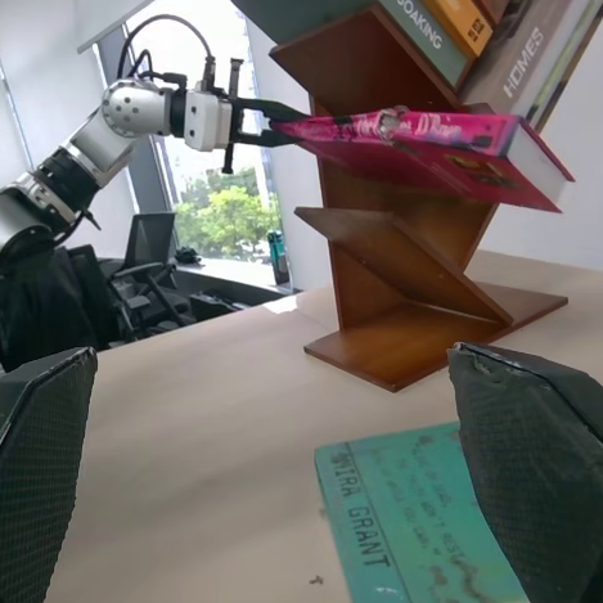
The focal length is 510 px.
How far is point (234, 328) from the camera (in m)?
0.78
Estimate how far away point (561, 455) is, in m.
0.07
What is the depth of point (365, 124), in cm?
41.5
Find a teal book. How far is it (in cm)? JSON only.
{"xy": [419, 553], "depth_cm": 28.2}
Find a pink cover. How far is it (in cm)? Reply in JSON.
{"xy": [445, 153], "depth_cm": 37.7}
